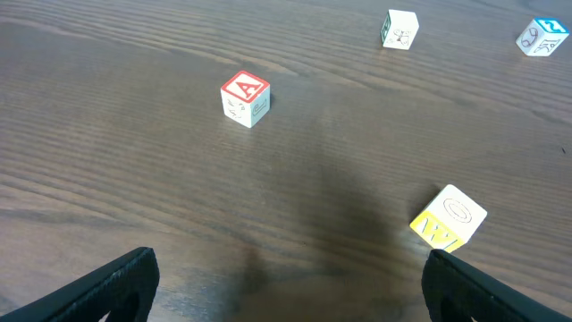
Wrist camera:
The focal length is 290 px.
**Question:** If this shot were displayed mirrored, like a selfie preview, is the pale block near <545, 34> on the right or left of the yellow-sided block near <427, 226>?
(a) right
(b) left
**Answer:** (b)

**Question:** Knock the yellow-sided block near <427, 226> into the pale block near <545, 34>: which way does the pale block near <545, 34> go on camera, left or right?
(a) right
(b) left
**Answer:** (a)

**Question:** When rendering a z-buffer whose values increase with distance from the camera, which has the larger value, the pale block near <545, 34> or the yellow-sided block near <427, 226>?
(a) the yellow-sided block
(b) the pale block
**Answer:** (b)

